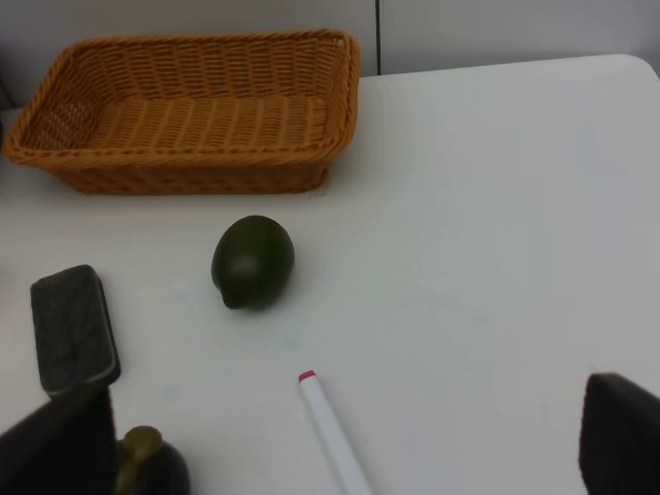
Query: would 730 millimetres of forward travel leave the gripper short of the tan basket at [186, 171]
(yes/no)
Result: No
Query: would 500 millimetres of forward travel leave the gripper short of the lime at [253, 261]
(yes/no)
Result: No
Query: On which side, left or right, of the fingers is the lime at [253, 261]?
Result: Left
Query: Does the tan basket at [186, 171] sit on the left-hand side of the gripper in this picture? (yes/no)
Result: Yes
